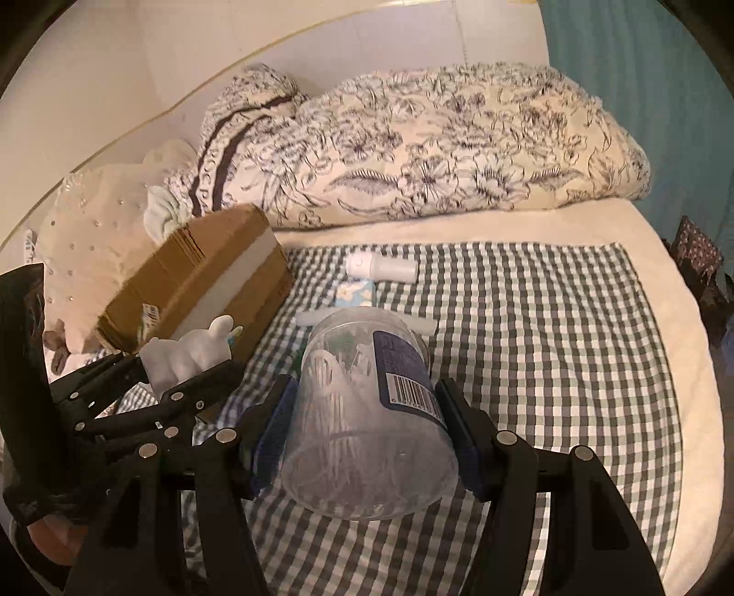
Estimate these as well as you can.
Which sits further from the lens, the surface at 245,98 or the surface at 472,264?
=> the surface at 245,98
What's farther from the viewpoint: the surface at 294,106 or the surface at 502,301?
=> the surface at 294,106
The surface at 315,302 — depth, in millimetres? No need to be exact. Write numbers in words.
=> four hundred eight millimetres
